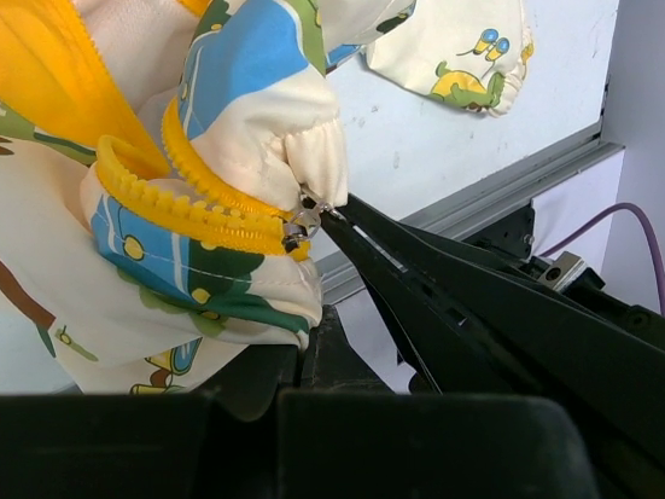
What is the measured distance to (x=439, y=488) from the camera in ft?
0.10

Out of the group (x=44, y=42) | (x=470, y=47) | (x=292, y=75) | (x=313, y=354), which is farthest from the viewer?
(x=470, y=47)

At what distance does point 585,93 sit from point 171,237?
553 millimetres

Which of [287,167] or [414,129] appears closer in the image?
[287,167]

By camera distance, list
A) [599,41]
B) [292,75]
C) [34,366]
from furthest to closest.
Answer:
[599,41] → [34,366] → [292,75]

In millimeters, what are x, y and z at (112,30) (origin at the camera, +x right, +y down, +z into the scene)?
(-112, -111, 241)

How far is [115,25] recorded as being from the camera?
0.24m

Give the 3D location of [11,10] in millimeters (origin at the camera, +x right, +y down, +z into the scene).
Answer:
(-137, -102, 201)

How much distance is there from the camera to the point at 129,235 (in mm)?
115

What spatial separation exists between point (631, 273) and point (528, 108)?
358mm

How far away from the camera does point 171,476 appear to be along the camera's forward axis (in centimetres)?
3.4

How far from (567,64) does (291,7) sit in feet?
1.51

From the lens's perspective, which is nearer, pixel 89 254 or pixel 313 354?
pixel 313 354

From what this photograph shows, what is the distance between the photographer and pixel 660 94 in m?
0.56

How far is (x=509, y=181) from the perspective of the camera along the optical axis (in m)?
0.52

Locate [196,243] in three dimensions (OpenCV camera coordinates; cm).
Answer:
(-3.2, -0.1, 11.0)

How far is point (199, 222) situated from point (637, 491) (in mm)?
109

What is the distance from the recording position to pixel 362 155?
1.244ft

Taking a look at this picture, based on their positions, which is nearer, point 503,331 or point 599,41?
point 503,331

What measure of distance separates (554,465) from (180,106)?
0.12 metres

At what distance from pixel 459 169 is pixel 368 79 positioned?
0.15 meters

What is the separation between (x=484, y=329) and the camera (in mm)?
122

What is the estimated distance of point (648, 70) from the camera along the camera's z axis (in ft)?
1.82
